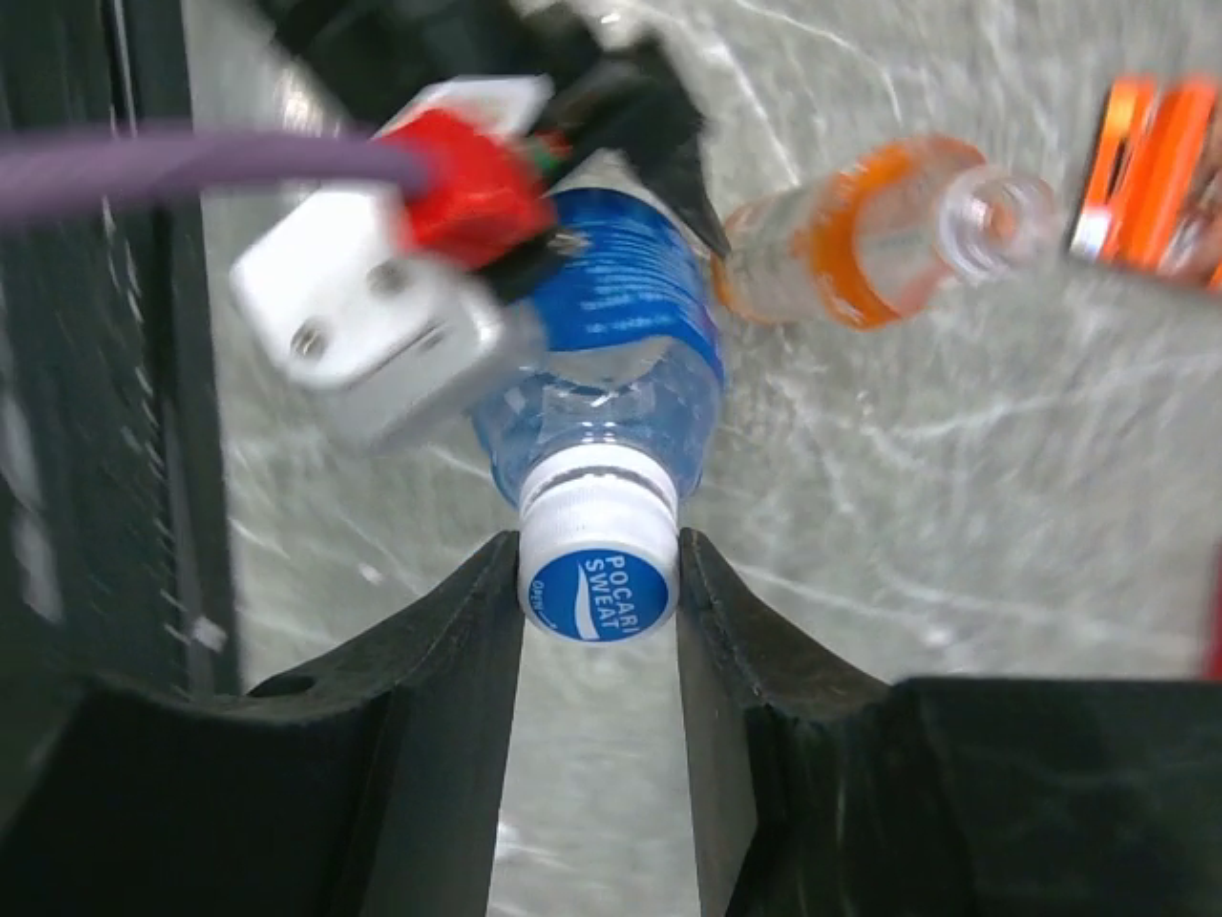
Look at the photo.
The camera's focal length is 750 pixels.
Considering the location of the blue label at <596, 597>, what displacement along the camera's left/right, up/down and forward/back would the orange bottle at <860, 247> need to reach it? 0.082 m to the left, 0.093 m down and 0.111 m back
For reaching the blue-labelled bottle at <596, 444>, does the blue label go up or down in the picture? Up
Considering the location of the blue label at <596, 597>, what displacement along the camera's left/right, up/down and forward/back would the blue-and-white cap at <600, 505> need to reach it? 0.001 m to the left, 0.016 m down and 0.000 m forward
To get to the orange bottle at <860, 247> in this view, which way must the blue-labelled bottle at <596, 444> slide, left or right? Right
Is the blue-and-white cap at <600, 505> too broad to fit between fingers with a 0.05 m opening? Nope
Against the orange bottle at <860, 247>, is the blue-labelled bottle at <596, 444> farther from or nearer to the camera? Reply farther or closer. Closer
